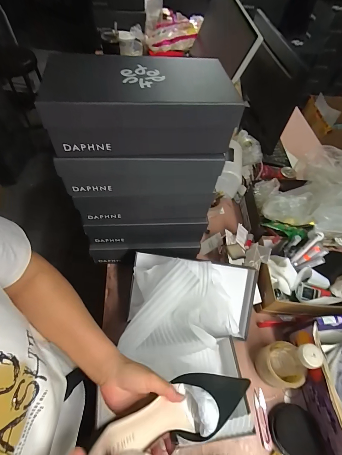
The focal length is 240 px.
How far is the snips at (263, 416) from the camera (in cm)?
53.9
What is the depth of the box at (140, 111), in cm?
41.6
